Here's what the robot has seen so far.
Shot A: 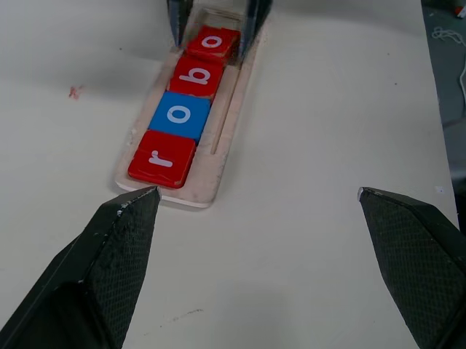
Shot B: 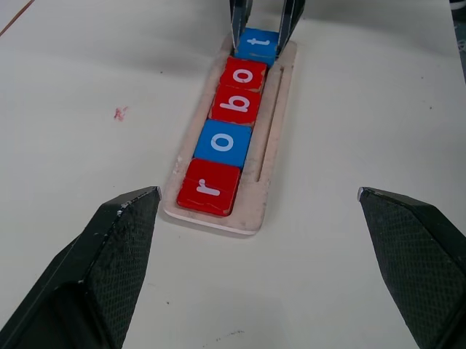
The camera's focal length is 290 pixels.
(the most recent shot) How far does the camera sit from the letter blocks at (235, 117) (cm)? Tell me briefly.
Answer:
About 18.9 centimetres.
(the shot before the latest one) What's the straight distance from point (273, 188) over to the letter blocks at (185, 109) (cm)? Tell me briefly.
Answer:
I get 7.2 centimetres.
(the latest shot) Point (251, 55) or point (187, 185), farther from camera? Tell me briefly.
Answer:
That would be point (251, 55).
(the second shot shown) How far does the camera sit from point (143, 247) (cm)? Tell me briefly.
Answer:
8.6 centimetres from the camera.
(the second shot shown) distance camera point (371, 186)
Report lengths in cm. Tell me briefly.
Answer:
Somewhere near 18.0 centimetres.
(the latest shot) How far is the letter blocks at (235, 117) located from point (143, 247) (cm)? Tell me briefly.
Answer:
About 12.3 centimetres.
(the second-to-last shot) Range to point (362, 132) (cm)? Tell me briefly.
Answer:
About 18.9 centimetres from the camera.
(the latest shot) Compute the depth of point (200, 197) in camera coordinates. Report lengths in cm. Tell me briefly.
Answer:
I'd estimate 16.3 centimetres.
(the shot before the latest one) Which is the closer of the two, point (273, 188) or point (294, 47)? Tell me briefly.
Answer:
Point (273, 188), by the look of it.
